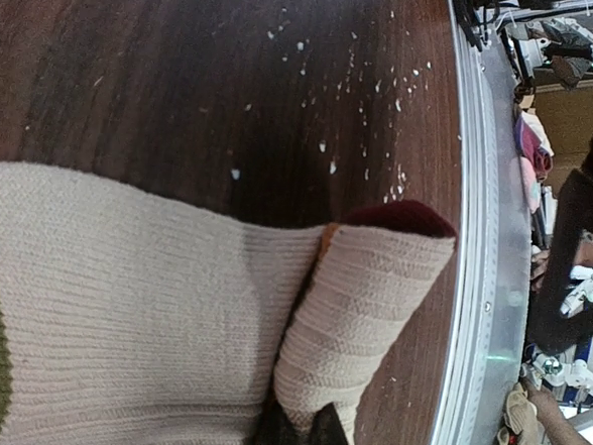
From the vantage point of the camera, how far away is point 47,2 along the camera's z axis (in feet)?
0.183

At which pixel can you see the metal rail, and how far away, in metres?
(471,291), 0.259 metres

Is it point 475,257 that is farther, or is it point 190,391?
point 475,257

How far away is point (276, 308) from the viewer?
0.097 m

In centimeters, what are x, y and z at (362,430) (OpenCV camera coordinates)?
(3.1, 9.8, 13.8)

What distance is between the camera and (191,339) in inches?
3.07

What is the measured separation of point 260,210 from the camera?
10.2cm

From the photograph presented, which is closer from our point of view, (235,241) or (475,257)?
(235,241)

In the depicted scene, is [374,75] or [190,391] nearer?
[190,391]

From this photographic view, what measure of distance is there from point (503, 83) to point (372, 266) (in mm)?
598

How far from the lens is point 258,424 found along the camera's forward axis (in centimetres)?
9.0

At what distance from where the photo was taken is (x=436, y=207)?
203 millimetres

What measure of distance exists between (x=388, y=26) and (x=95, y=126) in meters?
0.177

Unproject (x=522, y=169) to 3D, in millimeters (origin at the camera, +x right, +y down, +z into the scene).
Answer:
(418, -104, 531)

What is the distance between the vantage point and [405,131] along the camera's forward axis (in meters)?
0.178

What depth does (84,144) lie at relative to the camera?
0.065 meters

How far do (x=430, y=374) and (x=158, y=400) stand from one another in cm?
18.3
